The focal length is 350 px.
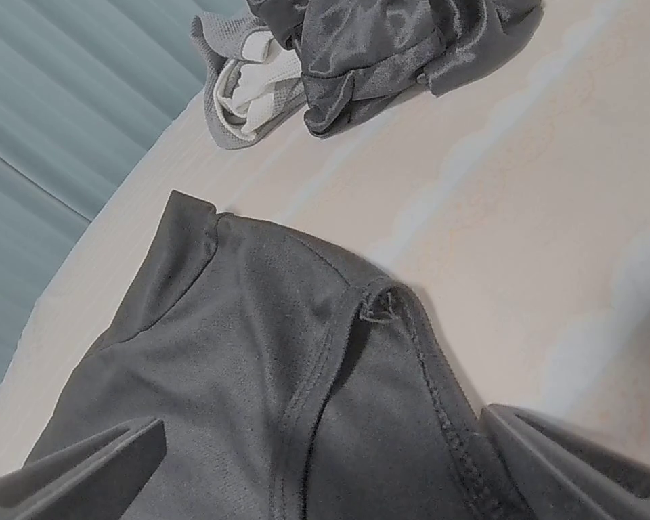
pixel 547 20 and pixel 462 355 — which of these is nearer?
pixel 462 355

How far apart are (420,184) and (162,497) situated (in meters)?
0.171

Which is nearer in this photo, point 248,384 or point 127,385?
point 248,384

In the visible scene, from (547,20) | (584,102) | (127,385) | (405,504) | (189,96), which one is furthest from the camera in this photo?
(189,96)

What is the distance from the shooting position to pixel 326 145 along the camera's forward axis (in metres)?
0.209

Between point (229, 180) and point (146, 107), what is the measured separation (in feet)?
4.111

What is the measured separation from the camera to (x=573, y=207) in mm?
90

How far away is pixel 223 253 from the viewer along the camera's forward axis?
0.191 m

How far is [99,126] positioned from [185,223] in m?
1.369

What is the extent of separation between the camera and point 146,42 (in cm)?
110.1

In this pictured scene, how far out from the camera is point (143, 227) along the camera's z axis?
1.384 feet

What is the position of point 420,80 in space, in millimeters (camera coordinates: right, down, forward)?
(49, -91, 163)

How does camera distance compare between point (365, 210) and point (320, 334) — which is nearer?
point (320, 334)

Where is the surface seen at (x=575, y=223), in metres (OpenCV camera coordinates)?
(0.072, -0.010, 0.088)

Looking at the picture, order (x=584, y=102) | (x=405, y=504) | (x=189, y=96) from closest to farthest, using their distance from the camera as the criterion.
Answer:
(x=405, y=504) < (x=584, y=102) < (x=189, y=96)

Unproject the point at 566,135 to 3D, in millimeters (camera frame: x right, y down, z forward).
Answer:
(84, -42, 103)

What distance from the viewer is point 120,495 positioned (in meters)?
0.067

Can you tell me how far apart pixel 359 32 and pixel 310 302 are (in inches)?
5.55

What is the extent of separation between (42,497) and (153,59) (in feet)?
4.915

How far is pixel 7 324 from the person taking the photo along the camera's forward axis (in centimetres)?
144.5

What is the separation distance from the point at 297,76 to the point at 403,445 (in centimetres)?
25.4

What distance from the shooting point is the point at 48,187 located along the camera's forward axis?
1215mm

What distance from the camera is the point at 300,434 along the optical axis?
0.102 metres
